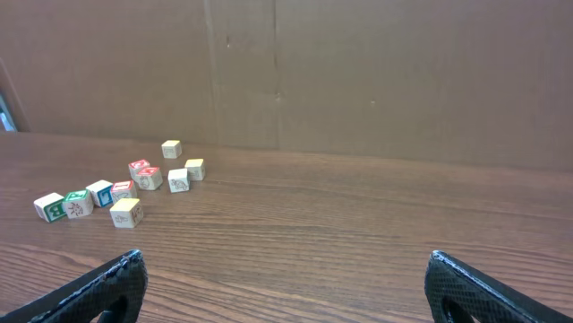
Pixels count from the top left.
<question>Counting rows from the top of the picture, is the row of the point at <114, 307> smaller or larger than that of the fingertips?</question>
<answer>larger</answer>
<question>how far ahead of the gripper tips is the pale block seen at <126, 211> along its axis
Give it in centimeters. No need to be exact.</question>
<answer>26 centimeters</answer>
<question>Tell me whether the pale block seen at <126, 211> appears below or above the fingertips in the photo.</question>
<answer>above</answer>
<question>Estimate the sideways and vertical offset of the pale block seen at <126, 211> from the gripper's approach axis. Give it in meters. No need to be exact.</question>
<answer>left by 0.22 meters, down by 0.16 meters</answer>
